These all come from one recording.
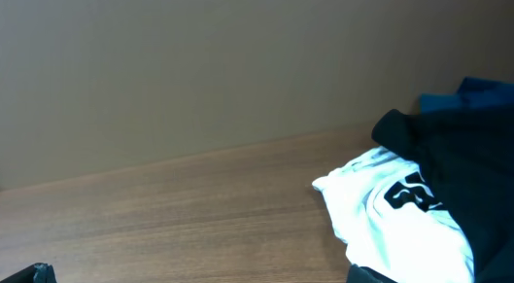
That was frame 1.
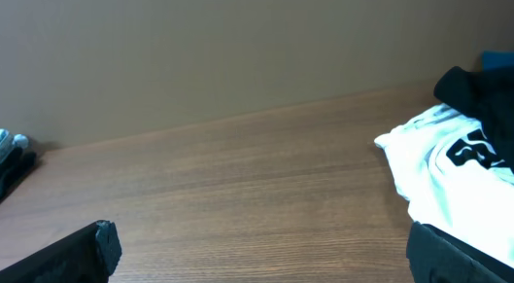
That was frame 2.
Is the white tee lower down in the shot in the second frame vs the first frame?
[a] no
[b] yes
a
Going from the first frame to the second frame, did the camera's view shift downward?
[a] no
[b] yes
b
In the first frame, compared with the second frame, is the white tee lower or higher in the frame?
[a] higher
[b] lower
b
